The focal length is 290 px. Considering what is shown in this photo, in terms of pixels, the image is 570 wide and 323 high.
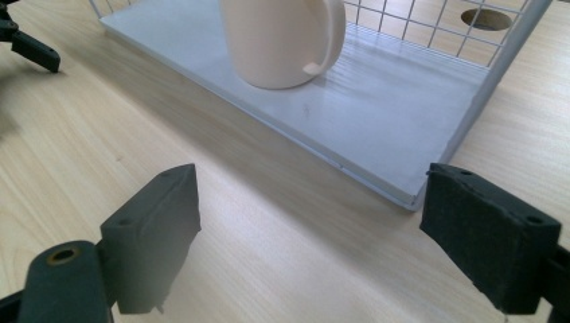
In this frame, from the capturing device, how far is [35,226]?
19.2cm

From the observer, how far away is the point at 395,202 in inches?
7.24

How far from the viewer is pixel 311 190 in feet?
0.65

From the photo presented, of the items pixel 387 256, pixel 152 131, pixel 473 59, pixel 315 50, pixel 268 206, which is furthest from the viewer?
pixel 473 59

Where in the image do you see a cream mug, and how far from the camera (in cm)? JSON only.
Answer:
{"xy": [276, 41], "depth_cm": 20.1}

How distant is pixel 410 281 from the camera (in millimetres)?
157

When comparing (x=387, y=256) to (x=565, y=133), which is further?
(x=565, y=133)

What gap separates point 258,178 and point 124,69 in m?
0.21

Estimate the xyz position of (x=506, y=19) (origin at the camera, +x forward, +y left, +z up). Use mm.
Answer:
(318, -244, 156)

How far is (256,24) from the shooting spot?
0.20 meters

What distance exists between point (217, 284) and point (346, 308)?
0.07 metres

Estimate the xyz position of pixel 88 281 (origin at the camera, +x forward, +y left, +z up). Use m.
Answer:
(0.053, 0.036, -0.022)

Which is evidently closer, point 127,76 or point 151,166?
point 151,166

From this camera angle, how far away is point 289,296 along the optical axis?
0.513 feet

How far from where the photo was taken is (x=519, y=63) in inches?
10.53

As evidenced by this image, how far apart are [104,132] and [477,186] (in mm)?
264

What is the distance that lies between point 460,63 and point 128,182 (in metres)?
0.28

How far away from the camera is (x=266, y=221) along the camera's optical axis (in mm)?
185
